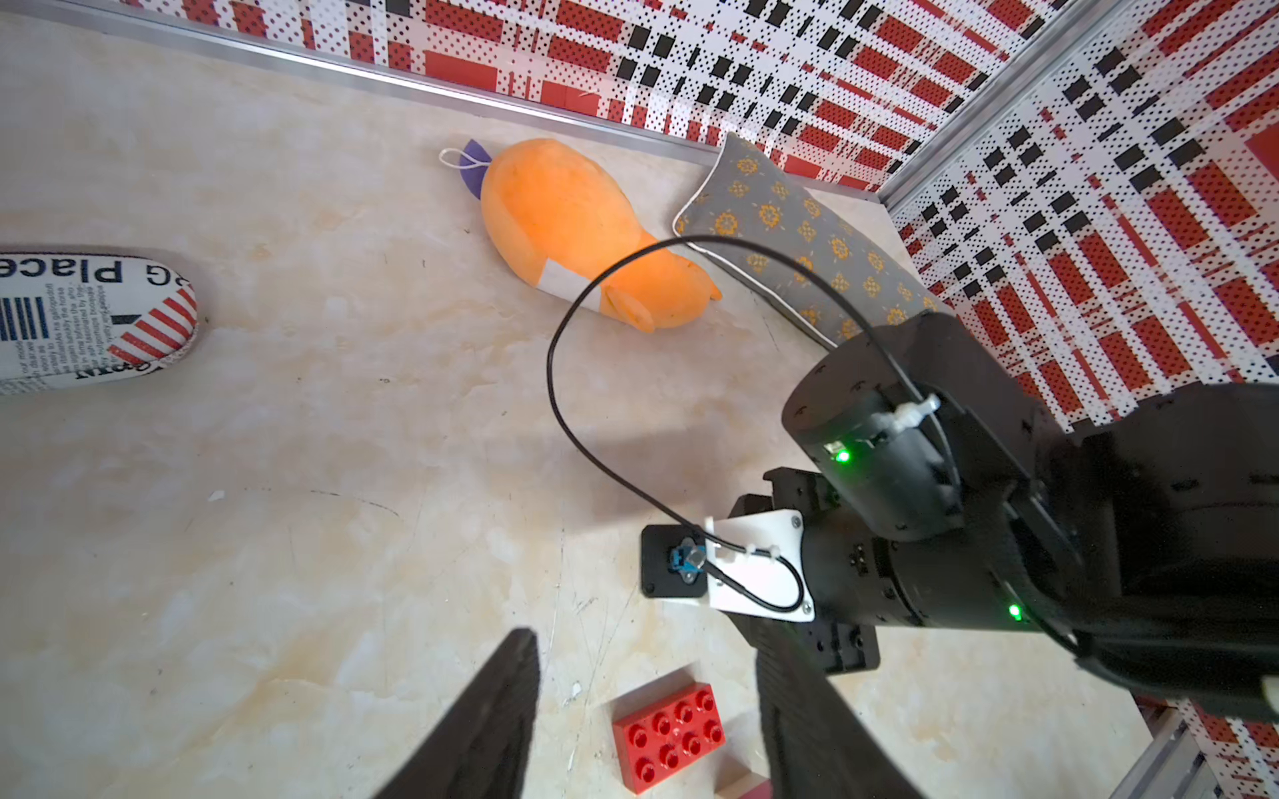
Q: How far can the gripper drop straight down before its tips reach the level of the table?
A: 21.1 centimetres
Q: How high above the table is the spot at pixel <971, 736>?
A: 0.0 centimetres
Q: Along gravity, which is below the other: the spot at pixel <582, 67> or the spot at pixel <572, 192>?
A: The spot at pixel <582, 67>
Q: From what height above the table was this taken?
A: 30.8 centimetres
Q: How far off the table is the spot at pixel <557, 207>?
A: 8.5 centimetres
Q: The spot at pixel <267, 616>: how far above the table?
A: 0.0 centimetres
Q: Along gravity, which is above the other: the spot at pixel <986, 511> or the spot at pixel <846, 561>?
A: The spot at pixel <986, 511>
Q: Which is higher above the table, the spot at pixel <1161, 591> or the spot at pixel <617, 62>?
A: The spot at pixel <1161, 591>
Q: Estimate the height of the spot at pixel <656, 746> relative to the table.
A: 1.9 centimetres
